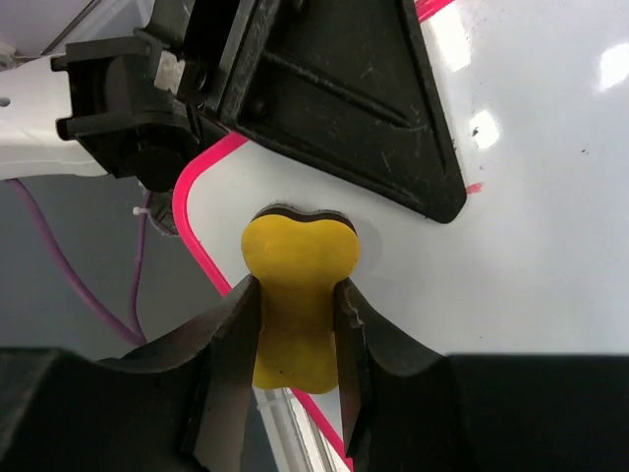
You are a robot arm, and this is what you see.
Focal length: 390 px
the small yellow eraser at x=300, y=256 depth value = 12.9 centimetres
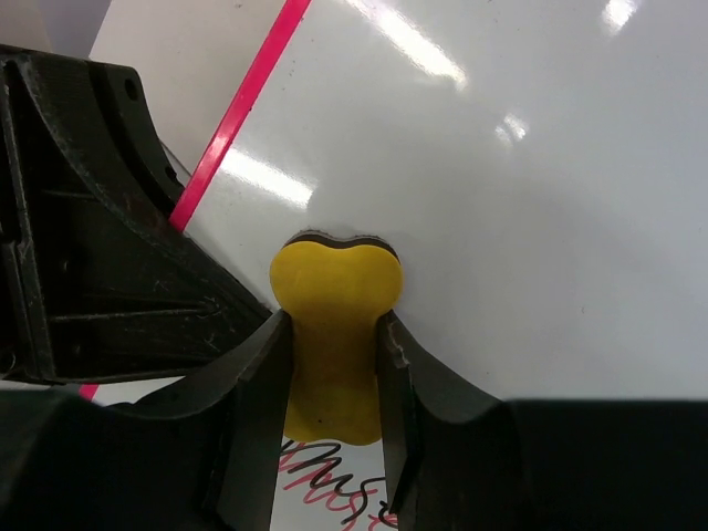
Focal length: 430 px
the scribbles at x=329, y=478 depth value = 17.5 centimetres
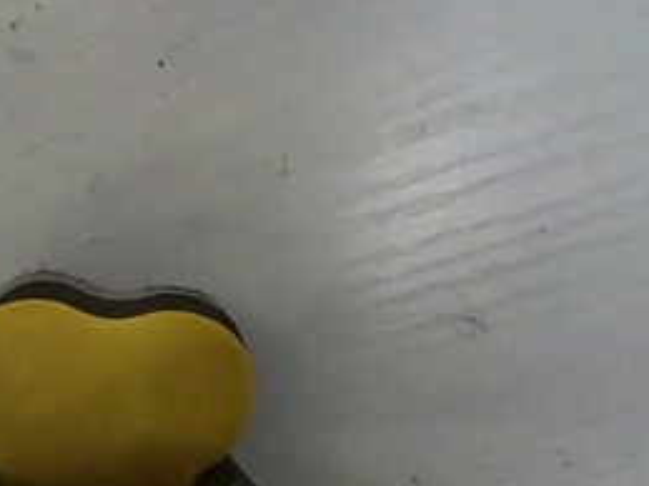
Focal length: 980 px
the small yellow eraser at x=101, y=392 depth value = 12.6 centimetres
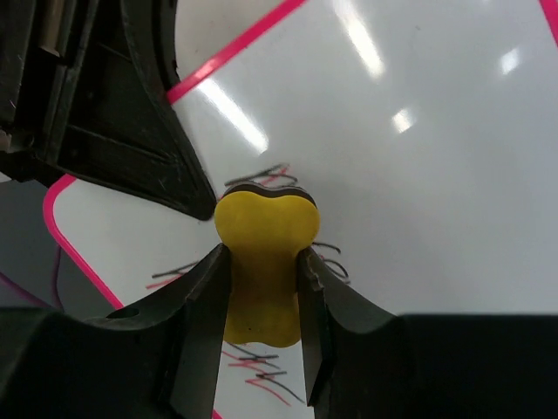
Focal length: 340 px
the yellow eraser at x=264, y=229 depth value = 12.7 centimetres
